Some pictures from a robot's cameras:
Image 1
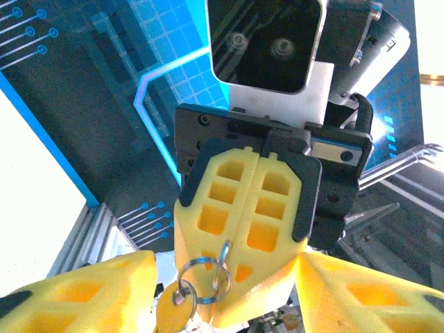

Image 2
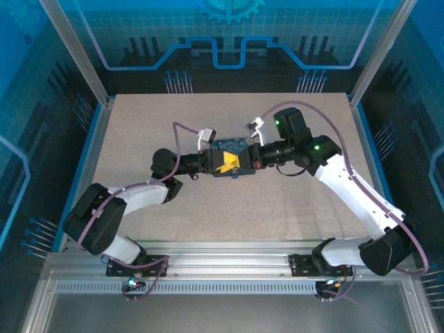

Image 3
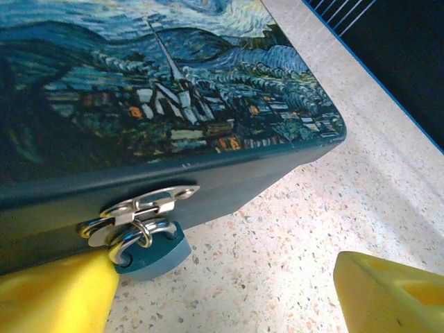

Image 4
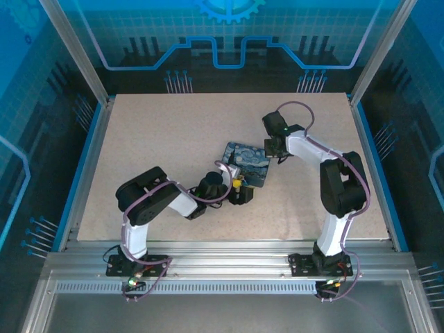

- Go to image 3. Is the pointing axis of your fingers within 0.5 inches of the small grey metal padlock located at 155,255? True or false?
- false
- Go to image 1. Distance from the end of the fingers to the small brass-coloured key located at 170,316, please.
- 1.0 inches
